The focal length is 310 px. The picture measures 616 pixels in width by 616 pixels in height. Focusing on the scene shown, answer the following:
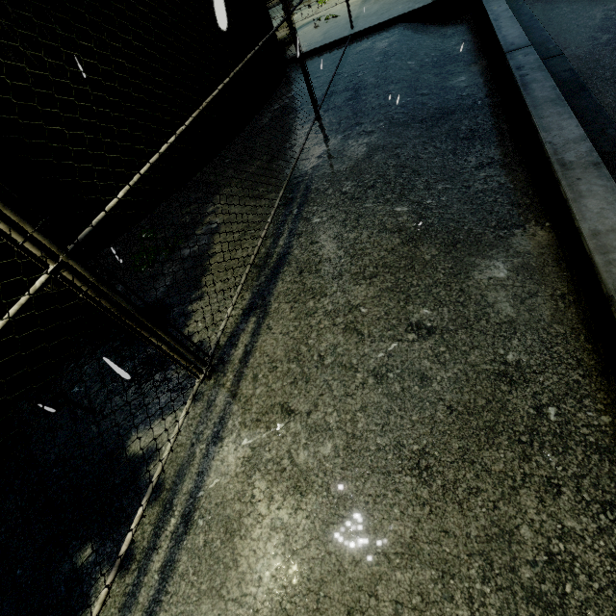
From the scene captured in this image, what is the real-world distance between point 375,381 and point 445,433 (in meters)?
0.56

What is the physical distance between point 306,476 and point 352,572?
0.54m

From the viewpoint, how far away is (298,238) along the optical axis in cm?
365

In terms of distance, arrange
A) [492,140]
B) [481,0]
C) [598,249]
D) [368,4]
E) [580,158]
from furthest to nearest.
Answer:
[368,4] → [481,0] → [492,140] → [580,158] → [598,249]

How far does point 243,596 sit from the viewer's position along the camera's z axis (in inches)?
69.1

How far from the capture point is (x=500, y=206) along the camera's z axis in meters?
3.21

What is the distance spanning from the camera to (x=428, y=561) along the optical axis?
64.7 inches

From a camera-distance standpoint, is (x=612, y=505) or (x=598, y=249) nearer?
(x=612, y=505)

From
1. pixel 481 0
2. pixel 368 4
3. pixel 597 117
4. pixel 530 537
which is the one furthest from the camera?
pixel 368 4

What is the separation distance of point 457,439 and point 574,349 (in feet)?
3.58

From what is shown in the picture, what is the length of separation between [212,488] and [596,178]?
3813 mm

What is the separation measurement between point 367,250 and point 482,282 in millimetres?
1085

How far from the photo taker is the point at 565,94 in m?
3.67

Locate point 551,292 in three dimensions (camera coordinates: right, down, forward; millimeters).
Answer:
(1946, -127, 2467)

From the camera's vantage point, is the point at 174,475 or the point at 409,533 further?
the point at 174,475

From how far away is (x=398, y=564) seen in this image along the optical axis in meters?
1.66

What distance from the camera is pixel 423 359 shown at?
2344 mm

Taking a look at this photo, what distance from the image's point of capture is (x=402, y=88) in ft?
17.8

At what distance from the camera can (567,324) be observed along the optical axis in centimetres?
230

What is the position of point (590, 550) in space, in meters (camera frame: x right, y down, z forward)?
(1.43, 1.22, 1.56)

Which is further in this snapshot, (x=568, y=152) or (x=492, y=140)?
(x=492, y=140)

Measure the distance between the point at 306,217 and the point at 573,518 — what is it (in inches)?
137

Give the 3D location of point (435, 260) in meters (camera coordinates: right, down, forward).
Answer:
(1.20, -0.45, 2.90)
